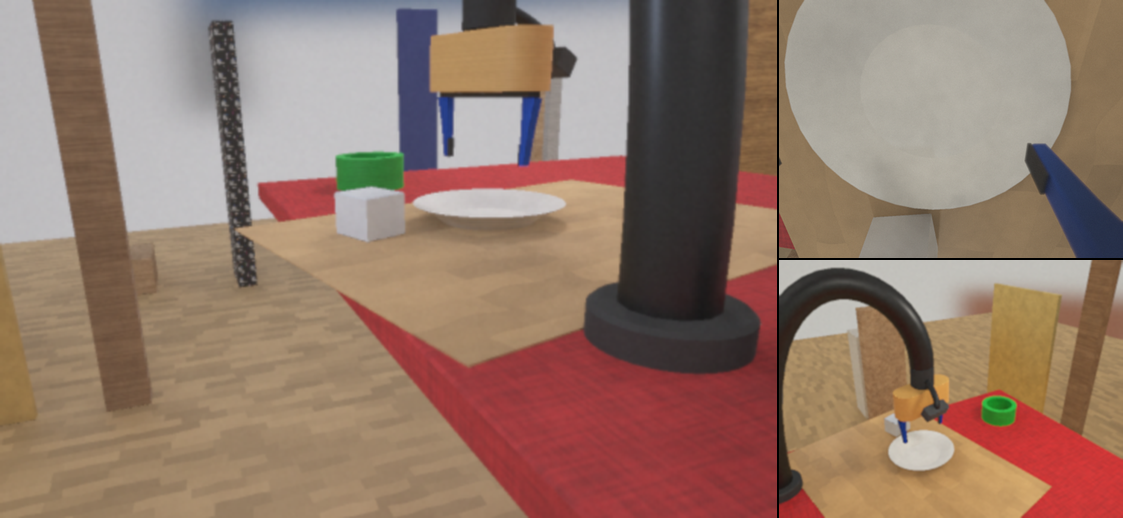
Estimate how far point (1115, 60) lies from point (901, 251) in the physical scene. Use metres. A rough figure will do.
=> Roughly 0.20 m in a straight line.
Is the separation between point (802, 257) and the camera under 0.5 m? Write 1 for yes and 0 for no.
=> 1
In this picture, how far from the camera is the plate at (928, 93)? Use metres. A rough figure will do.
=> Looks like 0.15 m.
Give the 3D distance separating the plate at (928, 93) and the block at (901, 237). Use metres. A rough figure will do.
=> ~0.12 m
